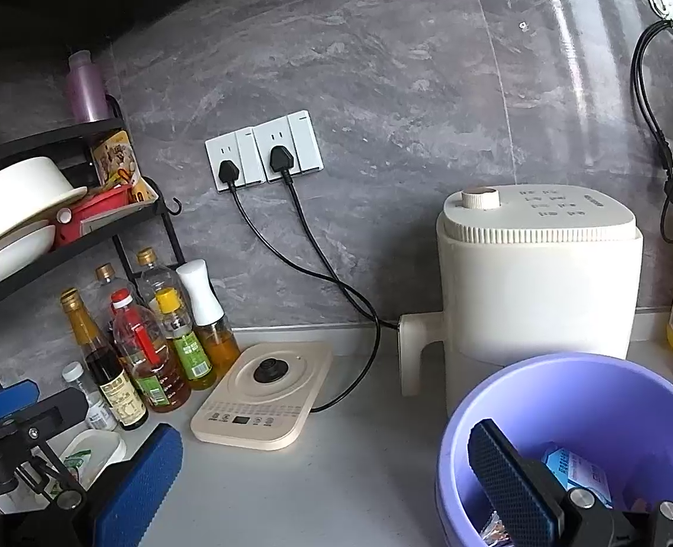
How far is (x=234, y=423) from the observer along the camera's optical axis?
1.470 ft

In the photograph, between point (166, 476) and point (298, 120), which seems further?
point (298, 120)

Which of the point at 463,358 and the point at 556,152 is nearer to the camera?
the point at 463,358

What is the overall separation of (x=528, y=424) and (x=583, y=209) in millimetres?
197

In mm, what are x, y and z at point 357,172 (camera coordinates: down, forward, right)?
(-140, 493, 29)

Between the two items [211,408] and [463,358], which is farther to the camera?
[211,408]

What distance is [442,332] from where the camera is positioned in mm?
392

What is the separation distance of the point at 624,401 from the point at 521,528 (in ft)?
0.753

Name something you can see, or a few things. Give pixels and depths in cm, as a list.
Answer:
- blue packet (575, 467): 20.7 cm
- purple bucket (585, 417): 23.2 cm
- cream appliance (537, 268): 24.9 cm

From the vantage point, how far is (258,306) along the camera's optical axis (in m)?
0.628

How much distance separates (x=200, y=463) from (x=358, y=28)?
62.3 centimetres

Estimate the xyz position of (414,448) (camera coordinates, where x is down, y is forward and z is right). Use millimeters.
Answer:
(202, 384, 93)

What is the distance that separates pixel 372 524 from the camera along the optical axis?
299 millimetres

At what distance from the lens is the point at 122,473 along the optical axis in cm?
7.1

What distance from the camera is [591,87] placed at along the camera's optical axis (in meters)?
0.347

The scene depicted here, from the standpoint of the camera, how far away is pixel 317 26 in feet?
1.368

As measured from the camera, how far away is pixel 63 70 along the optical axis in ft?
1.537

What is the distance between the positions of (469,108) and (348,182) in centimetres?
19.6
